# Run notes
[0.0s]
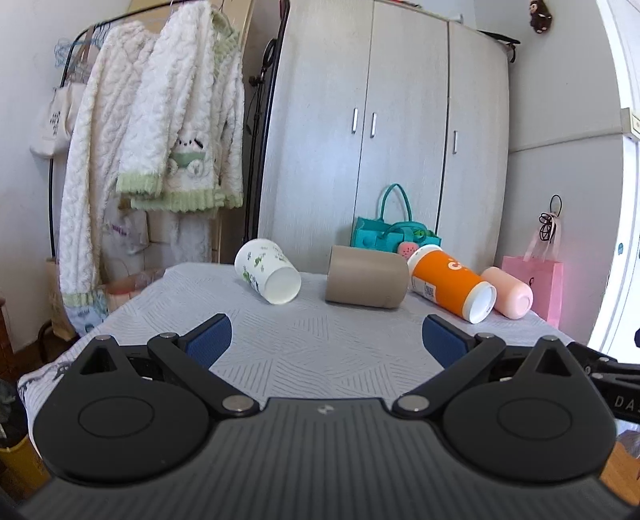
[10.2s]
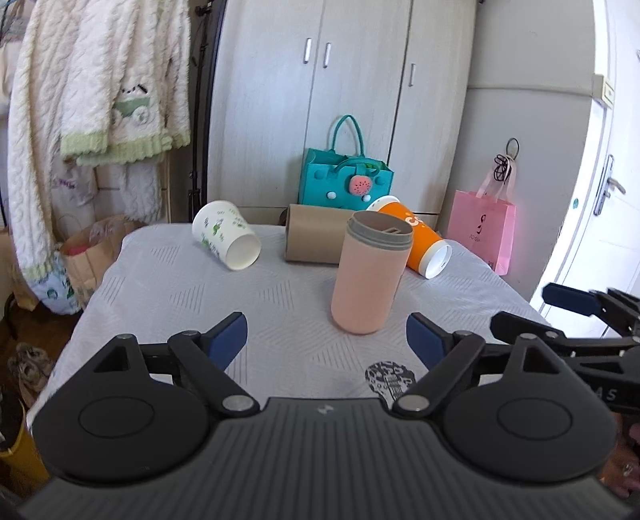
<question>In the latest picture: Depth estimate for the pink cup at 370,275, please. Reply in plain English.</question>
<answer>In camera coordinates, the pink cup at 370,275 has a depth of 0.258 meters.</answer>
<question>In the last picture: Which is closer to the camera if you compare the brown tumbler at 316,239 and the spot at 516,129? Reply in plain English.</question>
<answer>Depth-wise, of the brown tumbler at 316,239 and the spot at 516,129, the nearer is the brown tumbler at 316,239.</answer>
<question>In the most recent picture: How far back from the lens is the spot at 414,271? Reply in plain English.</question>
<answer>The range from the camera to the spot at 414,271 is 0.435 meters.</answer>
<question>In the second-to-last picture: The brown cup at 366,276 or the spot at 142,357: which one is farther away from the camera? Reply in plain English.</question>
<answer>Of the brown cup at 366,276 and the spot at 142,357, the one with the larger depth is the brown cup at 366,276.</answer>
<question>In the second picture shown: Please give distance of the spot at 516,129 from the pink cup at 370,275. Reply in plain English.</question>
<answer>From the spot at 516,129 to the pink cup at 370,275 it is 1.035 meters.</answer>
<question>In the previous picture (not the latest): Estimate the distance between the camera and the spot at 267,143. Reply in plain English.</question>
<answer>The spot at 267,143 has a depth from the camera of 1.017 meters.</answer>
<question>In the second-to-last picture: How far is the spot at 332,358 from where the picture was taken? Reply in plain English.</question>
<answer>The depth of the spot at 332,358 is 0.258 meters.</answer>
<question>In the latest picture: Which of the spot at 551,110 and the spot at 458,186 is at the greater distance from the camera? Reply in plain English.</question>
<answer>Between the spot at 551,110 and the spot at 458,186, the one lying at greater depth is the spot at 458,186.</answer>
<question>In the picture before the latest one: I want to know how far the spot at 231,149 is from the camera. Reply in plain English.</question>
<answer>The distance between the lens and the spot at 231,149 is 0.952 meters.</answer>
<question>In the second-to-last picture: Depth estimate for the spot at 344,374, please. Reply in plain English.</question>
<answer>Along the camera's viewing axis, the spot at 344,374 is 0.236 meters out.</answer>
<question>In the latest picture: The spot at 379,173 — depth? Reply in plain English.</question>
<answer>The picture puts the spot at 379,173 at a depth of 0.950 meters.</answer>
